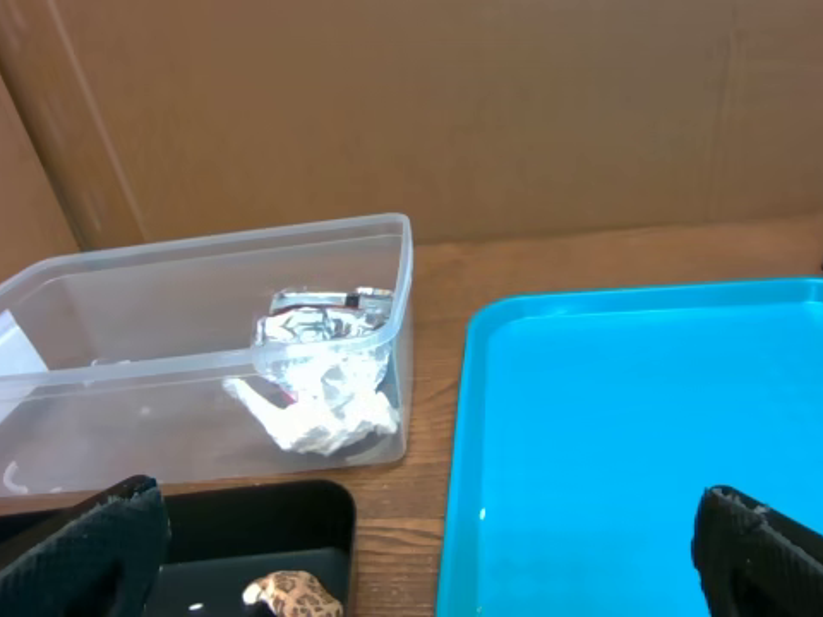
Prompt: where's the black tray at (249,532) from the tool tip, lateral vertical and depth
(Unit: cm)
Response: 9.3 cm to the left, 15.5 cm down, 13.4 cm forward

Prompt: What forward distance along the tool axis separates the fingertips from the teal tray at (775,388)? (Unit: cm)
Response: 21.8 cm

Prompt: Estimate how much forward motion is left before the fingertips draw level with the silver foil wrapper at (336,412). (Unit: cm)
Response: 18.1 cm

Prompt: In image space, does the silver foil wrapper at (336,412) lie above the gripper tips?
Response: Yes

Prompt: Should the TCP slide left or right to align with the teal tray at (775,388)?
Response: Right

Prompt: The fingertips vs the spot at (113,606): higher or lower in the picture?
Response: Higher

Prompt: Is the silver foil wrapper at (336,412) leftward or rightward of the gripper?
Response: Left

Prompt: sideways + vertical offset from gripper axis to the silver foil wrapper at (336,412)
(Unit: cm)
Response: 5.2 cm to the left, 11.4 cm down

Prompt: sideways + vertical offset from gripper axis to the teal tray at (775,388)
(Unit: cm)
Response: 21.4 cm to the right, 12.3 cm down

